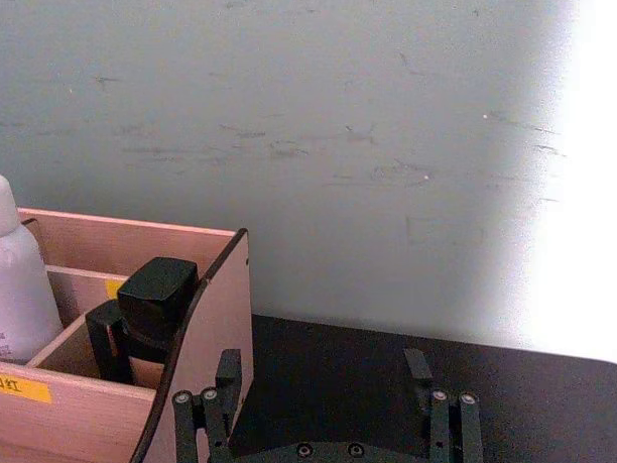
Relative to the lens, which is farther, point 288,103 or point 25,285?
point 288,103

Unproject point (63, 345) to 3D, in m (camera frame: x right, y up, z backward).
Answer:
(-0.140, -0.065, -0.222)

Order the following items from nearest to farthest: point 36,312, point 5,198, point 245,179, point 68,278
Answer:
point 5,198
point 36,312
point 68,278
point 245,179

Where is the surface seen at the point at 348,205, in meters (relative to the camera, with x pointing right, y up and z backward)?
(0.035, 0.023, -0.353)

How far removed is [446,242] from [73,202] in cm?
36.7

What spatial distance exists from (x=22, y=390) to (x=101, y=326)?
0.161 ft

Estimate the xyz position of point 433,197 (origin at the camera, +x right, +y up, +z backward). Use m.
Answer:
(0.105, 0.029, -0.338)

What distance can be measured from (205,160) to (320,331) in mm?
194

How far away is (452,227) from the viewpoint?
1.137ft

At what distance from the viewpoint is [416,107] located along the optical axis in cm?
30.8

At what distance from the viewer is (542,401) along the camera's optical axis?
1.043 ft

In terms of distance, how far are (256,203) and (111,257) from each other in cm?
13.1

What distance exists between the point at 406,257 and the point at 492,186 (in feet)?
0.311

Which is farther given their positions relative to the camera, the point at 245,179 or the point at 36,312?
the point at 245,179

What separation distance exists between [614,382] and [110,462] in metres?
0.389

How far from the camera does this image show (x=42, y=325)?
0.218 m

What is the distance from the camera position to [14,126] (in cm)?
37.2

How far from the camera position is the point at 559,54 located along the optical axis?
0.279 m

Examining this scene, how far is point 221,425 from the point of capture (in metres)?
0.123

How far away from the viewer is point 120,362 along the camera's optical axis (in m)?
0.211

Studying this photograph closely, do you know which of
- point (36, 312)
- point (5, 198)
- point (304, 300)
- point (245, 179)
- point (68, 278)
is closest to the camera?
point (5, 198)

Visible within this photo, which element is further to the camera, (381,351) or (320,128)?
(381,351)

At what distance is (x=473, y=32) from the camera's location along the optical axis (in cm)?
28.1
